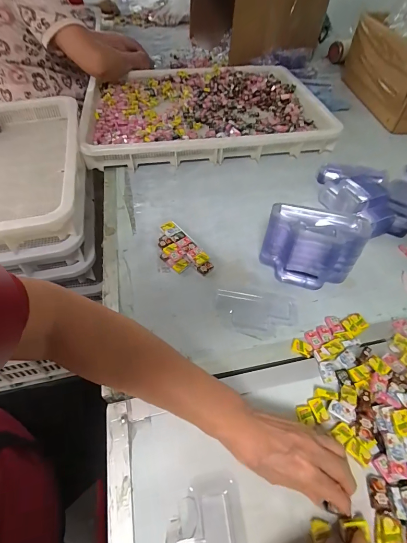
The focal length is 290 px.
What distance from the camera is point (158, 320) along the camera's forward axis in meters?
0.444

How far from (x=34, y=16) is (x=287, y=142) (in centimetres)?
66.3

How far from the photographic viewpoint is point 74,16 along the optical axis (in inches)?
27.82

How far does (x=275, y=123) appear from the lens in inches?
30.75

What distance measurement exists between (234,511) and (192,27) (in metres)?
1.603

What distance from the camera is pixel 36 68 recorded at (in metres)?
0.807

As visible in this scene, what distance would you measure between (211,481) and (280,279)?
11.83 inches

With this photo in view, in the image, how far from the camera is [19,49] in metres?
0.764

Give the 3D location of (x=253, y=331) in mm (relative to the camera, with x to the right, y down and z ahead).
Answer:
(74, 89, 433)

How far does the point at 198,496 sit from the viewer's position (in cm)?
30.7

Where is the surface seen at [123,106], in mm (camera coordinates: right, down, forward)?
(-221, -456, 806)

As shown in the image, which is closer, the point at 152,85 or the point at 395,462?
the point at 395,462

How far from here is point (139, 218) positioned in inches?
23.23

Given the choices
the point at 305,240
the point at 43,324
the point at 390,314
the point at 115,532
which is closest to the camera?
the point at 43,324

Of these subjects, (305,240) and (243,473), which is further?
(305,240)

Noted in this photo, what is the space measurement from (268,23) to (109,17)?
2.574ft

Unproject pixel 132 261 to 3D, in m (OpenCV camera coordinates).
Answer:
(-0.125, -0.018, 0.512)

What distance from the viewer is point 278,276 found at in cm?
49.3

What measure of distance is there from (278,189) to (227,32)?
0.992 meters

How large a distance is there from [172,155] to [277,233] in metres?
0.365

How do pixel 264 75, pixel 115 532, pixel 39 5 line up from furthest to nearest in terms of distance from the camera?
1. pixel 264 75
2. pixel 39 5
3. pixel 115 532

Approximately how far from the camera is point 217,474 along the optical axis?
317 mm
